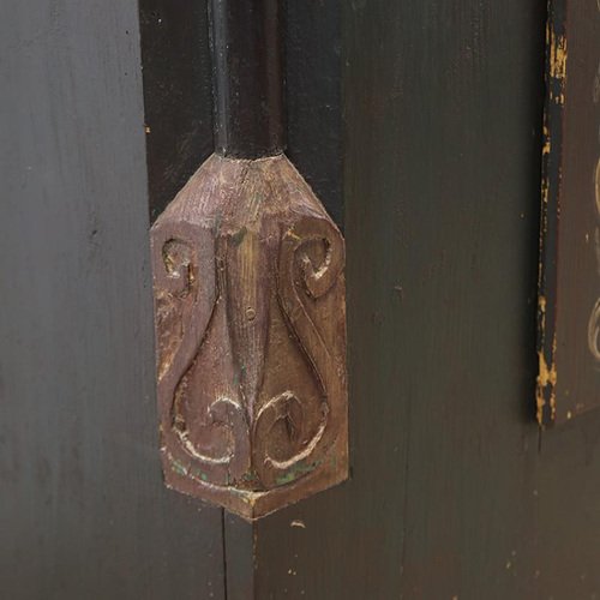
Query: Let's figure out how wide the carved wooden pendant is.
1) 103 millimetres
2) 64 millimetres
Result: 2) 64 millimetres
Query: So how far away from us is the carved wooden pendant in this picture?
1) 617 millimetres
2) 1090 millimetres
3) 1925 millimetres
Result: 1) 617 millimetres
Query: I'm curious how long the carved wooden pendant is.
1) 59 millimetres
2) 125 millimetres
Result: 2) 125 millimetres
